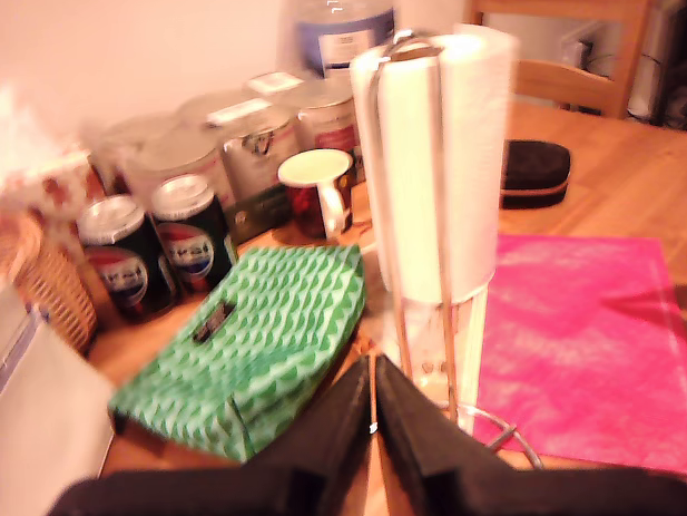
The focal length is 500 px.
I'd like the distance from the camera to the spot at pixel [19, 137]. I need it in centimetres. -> 56.6 cm.
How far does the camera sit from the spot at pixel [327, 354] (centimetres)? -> 39.8 cm.
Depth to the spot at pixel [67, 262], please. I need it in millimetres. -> 481 mm.
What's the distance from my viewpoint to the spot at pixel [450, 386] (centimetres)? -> 40.0 cm.
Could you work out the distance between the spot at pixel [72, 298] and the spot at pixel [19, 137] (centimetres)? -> 22.3 cm.
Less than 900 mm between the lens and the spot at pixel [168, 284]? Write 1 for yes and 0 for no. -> 1
